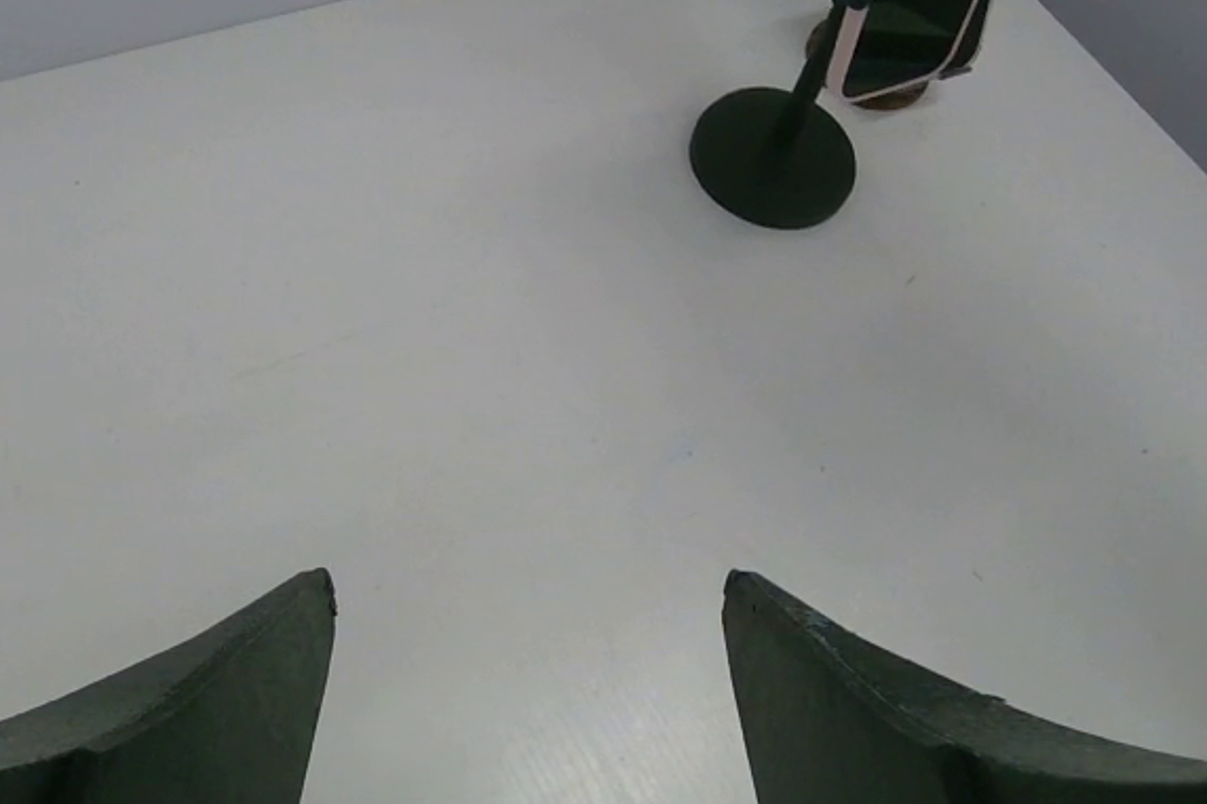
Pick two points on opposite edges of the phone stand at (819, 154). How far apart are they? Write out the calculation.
Physical size ≈ 9.3 cm
Edge pixels: (766, 88), (849, 190)
Size in pixels = √((849 − 766)² + (190 − 88)²) = 132 px
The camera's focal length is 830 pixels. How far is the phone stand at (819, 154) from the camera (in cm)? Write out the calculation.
Distance = focal length × physical size ÷ size in pixels = 830 × 9.3 ÷ 132 = 58.5 cm
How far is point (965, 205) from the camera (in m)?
0.563
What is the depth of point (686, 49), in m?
0.589
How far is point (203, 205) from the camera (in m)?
0.487
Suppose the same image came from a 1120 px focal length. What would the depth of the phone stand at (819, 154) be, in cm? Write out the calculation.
Distance = focal length × physical size ÷ size in pixels = 1120 × 9.3 ÷ 132 = 78.9 cm
